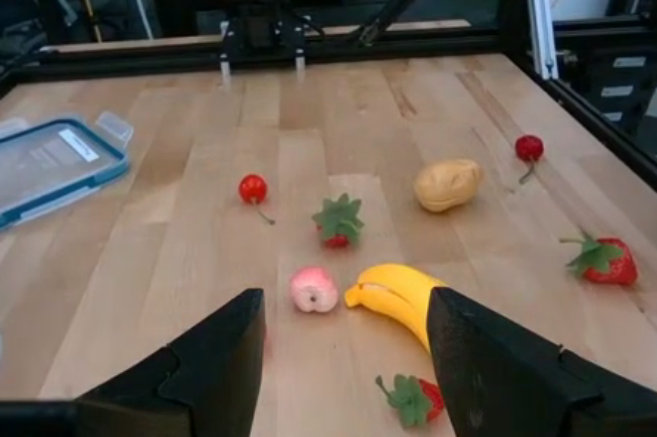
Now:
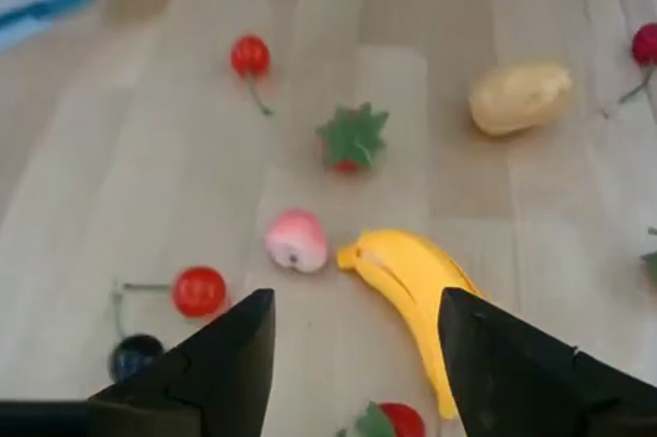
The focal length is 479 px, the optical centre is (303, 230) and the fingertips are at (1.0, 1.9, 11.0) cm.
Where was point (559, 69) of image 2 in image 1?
[468, 160]
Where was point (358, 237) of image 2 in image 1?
[358, 278]
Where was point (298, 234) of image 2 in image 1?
[314, 278]
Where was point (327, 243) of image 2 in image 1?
[336, 288]
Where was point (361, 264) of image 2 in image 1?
[364, 293]
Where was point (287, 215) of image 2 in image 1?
[304, 269]
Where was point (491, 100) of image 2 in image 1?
[428, 185]
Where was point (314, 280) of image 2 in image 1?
[331, 318]
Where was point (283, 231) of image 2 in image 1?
[303, 279]
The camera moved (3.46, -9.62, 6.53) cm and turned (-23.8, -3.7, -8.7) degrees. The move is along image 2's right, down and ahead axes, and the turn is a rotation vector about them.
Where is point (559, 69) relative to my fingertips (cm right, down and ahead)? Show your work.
Same point in image 1: (468, 160)
Lens distortion: small
Corrected for the turn = (468, 160) rotated by (23.8, 3.7, 8.7) degrees = (560, -39)
Disparity in y = -39 − 69 = -108 px
Pixels from centre = -39 − 230 = -269 px
Depth = (focal length × move down − pixels from centre × move ahead) ÷ disparity = (479 × (-9.62) − (-269) × 6.53) ÷ (-108) = (-4607.98 − (-1756.57)) ÷ (-108) = -2851.41 ÷ (-108) = 26.4 cm
Right of the camera ≈ 14.2 cm
Down from the camera ≈ -9.0 cm
Offset = (right, down, depth) − fingertips = (14.2, -9.0, 26.4) − (1.0, 1.9, 11.0) = (13.2, -10.9, 15.4) cm
Between the fingers? no
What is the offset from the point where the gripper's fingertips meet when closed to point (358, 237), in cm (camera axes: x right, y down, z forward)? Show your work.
Same point in image 1: (358, 278)
Lens distortion: small
Corrected for the turn = (358, 278) rotated by (23.8, 3.7, 8.7) degrees = (400, 85)
Disparity in y = 85 − 237 = -152 px
Pixels from centre = 85 − 230 = -145 px
Depth = (focal length × move down − pixels from centre × move ahead) ÷ disparity = (479 × (-9.62) − (-145) × 6.53) ÷ (-152) = (-4607.98 − (-946.85)) ÷ (-152) = -3661.13 ÷ (-152) = 24.1 cm
Right of the camera = (x − centre x) × depth ÷ focal length = (358 − 303) × 24.1 ÷ 479 = 2.8 cm
Down from the camera = (y − centre y) × depth ÷ focal length = (237 − 230) × 24.1 ÷ 479 = 0.4 cm
Offset = (right, down, depth) − fingertips = (2.8, 0.4, 24.1) − (1.0, 1.9, 11.0) = (1.8, -1.5, 13.1) cm
Between the fingers? no
